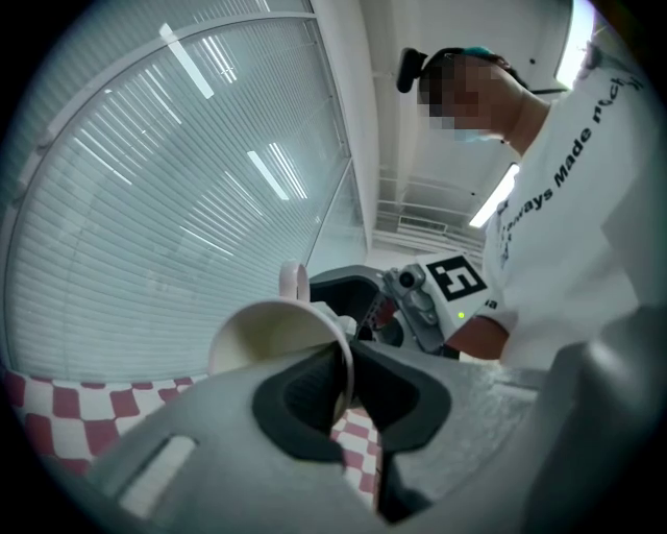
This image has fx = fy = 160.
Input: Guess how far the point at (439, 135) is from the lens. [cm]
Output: around 146.6 cm
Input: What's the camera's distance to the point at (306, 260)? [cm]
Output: around 95.6 cm
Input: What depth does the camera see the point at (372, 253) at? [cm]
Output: around 328.9 cm
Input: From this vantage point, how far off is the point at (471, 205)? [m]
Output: around 2.186 m
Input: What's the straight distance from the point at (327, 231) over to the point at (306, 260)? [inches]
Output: around 12.5 in
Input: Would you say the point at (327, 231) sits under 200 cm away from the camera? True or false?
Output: true
